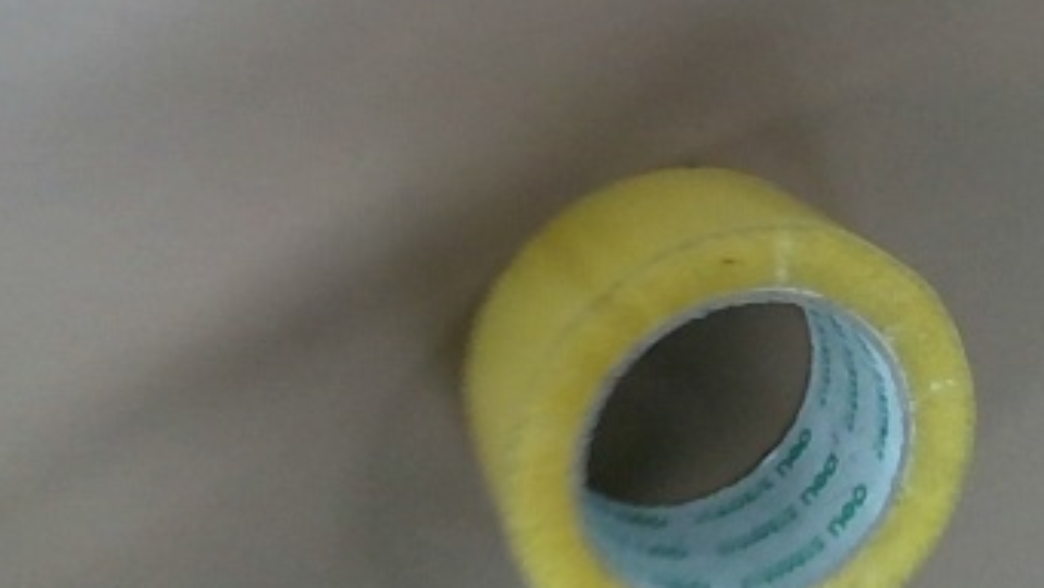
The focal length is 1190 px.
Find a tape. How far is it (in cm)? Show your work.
Pixel: (840, 512)
Opposite edges: (490, 490), (957, 334)
Size in pixels = sqrt((957 - 490)^2 + (490 - 334)^2) = 492 px
True size: about 10.9 cm
Depth = focal length * true size / size in pixels = 1190 * 10.9 / 492 = 26.4 cm
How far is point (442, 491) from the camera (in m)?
0.30
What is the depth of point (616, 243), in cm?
26.0
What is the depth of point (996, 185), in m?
0.31
